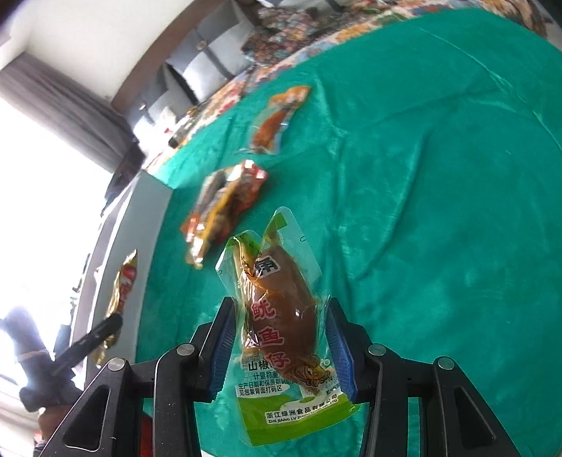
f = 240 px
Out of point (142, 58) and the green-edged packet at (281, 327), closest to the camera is the green-edged packet at (281, 327).
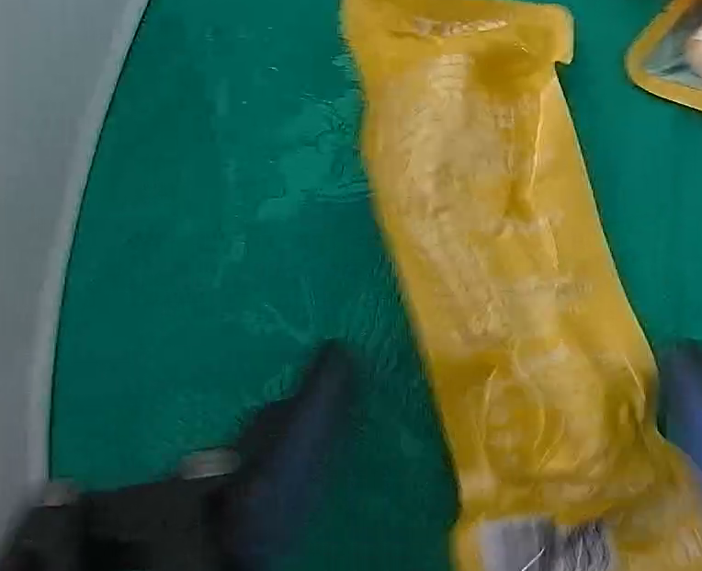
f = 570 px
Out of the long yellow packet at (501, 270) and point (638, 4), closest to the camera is the long yellow packet at (501, 270).
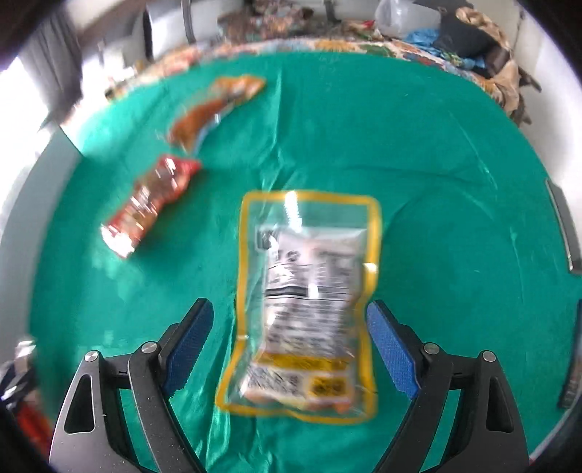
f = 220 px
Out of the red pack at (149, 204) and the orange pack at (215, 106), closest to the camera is the red pack.
